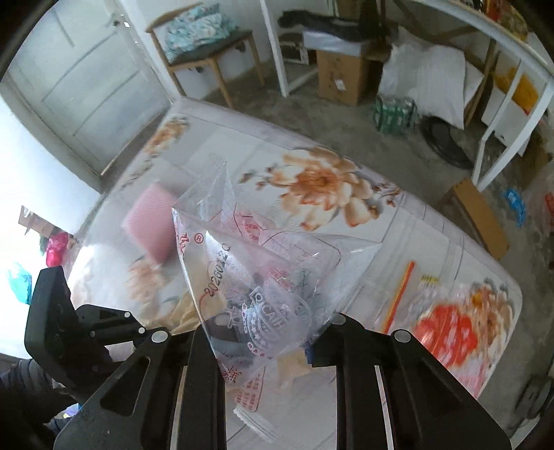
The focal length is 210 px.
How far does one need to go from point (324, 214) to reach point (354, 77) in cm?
94.9

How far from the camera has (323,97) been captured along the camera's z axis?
3.295 feet

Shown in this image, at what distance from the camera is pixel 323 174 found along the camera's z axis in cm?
22.8

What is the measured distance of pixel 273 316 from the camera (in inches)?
2.86

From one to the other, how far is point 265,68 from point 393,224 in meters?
1.611

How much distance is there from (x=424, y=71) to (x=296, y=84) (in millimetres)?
734

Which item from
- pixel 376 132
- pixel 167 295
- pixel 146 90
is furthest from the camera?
pixel 146 90

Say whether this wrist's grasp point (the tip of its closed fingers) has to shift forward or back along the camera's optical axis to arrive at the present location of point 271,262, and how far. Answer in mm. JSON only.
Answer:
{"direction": "back", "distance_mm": 51}

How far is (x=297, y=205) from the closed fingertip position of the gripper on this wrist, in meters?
0.108

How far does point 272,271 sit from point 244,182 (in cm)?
18.2

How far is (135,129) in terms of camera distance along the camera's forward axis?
1180 millimetres

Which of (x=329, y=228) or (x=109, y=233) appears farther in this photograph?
(x=109, y=233)

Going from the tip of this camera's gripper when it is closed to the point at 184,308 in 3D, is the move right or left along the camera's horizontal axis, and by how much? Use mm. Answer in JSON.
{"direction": "left", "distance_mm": 102}

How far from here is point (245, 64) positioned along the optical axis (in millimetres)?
1226

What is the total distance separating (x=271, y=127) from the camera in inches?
10.80

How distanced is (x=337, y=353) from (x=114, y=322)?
0.200m

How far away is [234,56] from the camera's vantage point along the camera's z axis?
3.659 feet

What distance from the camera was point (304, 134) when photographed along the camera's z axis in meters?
0.903

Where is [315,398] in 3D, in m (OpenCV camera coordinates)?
(0.031, 0.156, 0.146)

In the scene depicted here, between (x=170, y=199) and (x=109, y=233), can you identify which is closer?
(x=170, y=199)

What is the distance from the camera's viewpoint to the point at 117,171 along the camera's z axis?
1.092 metres

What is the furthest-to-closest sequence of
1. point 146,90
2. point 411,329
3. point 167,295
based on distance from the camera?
point 146,90 → point 167,295 → point 411,329

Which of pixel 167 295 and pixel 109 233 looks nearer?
pixel 167 295

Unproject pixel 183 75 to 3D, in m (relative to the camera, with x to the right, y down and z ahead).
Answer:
(-0.603, -0.936, 0.953)

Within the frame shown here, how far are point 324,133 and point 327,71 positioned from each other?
353 mm

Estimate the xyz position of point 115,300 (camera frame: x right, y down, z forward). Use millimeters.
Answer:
(-234, 103, 220)

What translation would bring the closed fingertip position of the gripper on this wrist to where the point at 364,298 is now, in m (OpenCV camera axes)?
(0.073, 0.027, 0.044)
